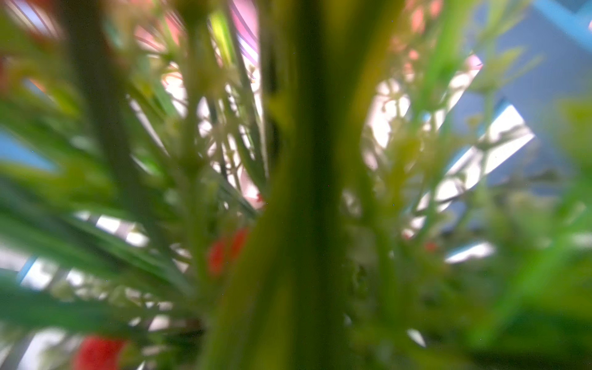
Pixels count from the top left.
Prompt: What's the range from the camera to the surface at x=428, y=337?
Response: 7.3 cm

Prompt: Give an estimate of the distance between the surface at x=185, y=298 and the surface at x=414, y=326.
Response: 8.4 cm

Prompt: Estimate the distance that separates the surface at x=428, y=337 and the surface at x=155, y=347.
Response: 9.1 cm

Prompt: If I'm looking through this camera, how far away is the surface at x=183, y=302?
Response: 8.0 cm

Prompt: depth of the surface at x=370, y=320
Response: 7.3 cm

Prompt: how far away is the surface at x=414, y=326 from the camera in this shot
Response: 7.3 cm

